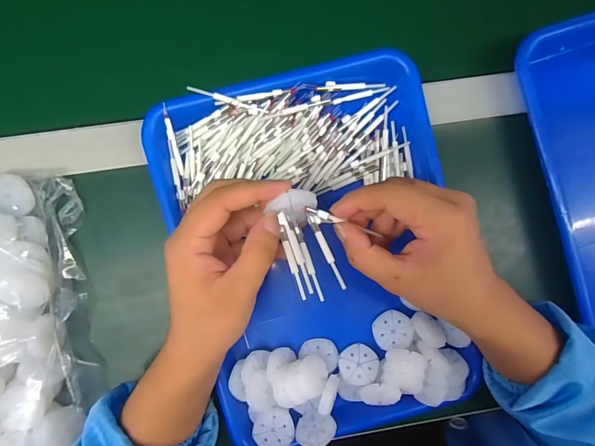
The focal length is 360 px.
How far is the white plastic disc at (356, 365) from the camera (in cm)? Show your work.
Edges: (358, 343), (358, 386)
Actual size ≈ 4.2 cm
Size in pixels = 386 - 343 = 43 px
Depth = focal length · actual size / size in pixels = 360 · 4.2 / 43 = 35.2 cm
